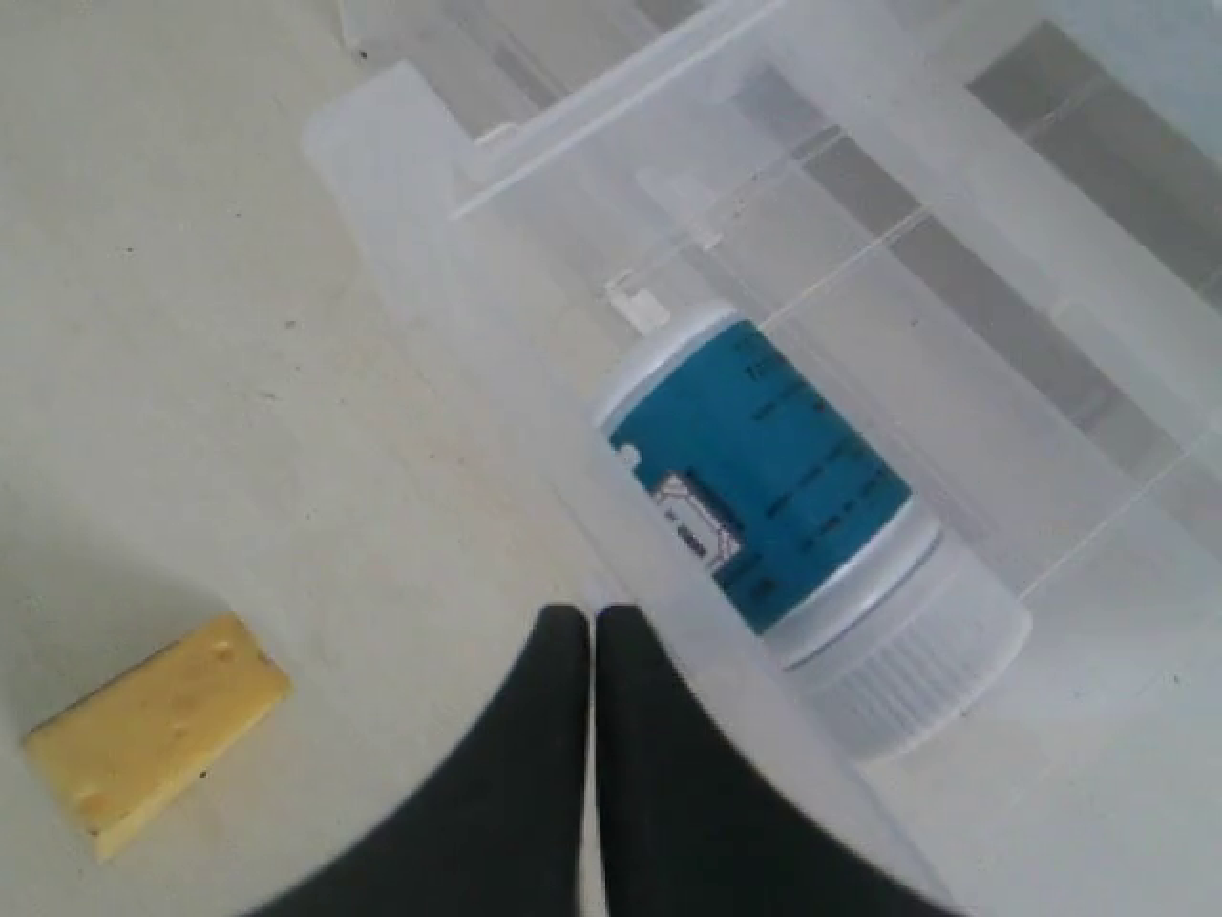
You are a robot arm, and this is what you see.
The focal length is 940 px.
the sponge at [144, 726] real width	0.039 metres.
sensor-to-sponge at [144, 726] distance	0.269 metres.
